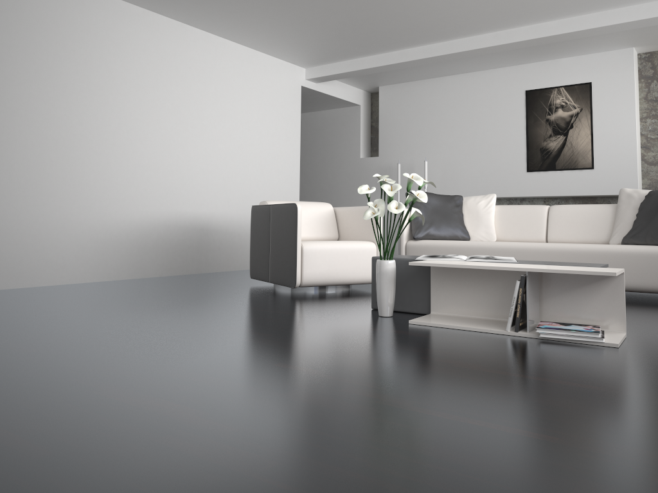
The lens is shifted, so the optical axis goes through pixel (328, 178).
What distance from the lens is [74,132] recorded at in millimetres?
4675

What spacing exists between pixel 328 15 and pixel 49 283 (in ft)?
11.1

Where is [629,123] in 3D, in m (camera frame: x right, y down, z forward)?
(3.30, -0.61, 6.22)

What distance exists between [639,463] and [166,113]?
494cm

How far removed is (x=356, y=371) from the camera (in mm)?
1951

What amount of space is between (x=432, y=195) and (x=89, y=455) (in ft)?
13.9

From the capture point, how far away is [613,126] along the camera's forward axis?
6.31m

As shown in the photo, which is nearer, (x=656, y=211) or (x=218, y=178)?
(x=656, y=211)

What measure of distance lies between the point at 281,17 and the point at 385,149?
120 inches

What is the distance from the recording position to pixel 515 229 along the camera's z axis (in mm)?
5012

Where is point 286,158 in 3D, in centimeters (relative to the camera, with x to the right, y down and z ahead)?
(-51, -25, 689)

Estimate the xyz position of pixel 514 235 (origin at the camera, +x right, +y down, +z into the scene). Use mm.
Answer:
(1637, 506, 4995)

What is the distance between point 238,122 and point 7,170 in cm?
251

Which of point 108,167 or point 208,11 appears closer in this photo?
point 108,167

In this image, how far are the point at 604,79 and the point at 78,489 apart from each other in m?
6.65

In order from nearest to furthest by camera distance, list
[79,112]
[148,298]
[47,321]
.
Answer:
[47,321] < [148,298] < [79,112]

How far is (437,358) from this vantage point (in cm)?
216

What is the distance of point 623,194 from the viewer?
463 cm

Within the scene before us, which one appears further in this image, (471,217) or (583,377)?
(471,217)

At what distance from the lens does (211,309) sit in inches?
131

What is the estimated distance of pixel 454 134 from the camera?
741 centimetres

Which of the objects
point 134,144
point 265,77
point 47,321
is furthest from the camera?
point 265,77

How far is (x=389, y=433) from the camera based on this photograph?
4.50 feet
